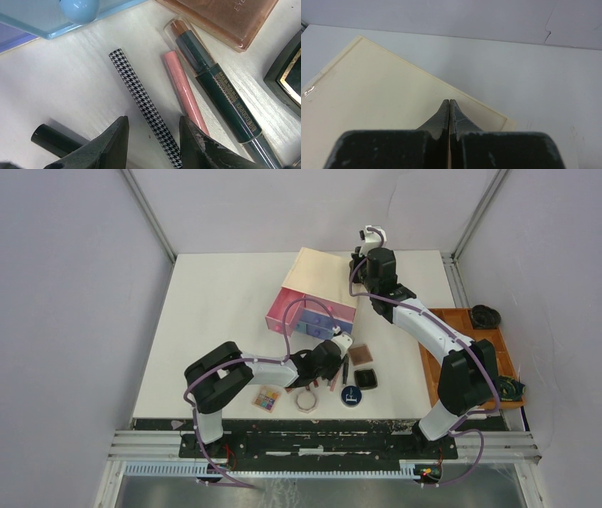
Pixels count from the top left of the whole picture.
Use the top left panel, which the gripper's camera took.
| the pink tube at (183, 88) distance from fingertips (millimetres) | 28 |
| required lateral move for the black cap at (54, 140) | left |
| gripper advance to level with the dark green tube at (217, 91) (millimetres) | 8 |
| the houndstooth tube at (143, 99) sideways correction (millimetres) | 7 left |
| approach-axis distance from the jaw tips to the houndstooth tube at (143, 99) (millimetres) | 11 |
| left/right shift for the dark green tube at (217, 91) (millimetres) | 39 right |
